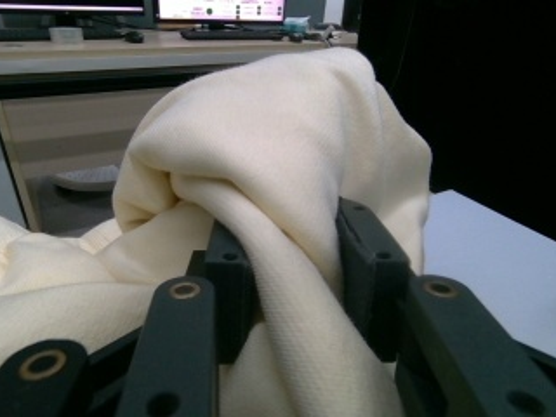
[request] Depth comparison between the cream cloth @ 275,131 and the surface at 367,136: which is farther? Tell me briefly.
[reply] The surface at 367,136, by depth.
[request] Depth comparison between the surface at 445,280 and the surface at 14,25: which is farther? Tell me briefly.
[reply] The surface at 14,25, by depth.
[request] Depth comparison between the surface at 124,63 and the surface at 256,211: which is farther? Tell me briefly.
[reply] The surface at 124,63, by depth.
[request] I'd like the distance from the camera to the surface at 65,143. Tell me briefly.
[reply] Around 128.2 cm.
